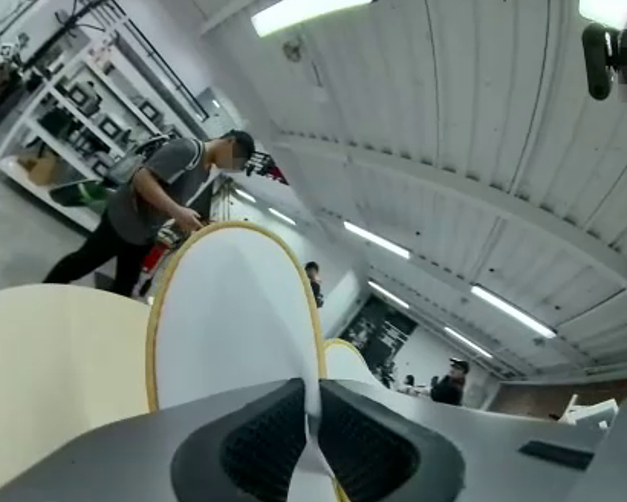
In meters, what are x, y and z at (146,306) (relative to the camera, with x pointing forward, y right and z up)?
(0.643, -0.546, -0.174)

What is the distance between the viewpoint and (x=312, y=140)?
3.295 metres

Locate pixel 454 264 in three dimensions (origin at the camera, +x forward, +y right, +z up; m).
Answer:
(3.391, 2.282, -0.184)

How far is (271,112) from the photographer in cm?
341.7

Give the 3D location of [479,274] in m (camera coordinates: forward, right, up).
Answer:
(3.096, 2.548, -0.331)

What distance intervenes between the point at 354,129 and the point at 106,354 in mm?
2983

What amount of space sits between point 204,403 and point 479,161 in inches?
97.71

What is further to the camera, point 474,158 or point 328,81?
point 328,81

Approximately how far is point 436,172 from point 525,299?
2357 millimetres

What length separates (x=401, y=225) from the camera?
3.707 m

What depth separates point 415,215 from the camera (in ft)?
10.549

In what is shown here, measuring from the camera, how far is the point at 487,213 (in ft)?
7.133

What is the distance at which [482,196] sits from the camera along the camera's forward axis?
6.144 feet

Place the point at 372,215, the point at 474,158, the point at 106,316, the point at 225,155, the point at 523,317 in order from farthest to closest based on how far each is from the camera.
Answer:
the point at 372,215, the point at 523,317, the point at 474,158, the point at 225,155, the point at 106,316

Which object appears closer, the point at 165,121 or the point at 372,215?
the point at 165,121

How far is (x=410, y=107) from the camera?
6.159 ft

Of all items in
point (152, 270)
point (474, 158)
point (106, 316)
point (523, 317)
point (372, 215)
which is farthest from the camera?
point (372, 215)

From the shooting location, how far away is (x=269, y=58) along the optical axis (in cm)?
239.0

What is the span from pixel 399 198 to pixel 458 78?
6.212ft

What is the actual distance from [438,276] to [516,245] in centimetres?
169.3

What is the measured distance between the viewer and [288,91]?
9.025ft

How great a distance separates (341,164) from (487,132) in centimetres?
218.1

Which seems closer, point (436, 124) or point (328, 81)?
point (436, 124)
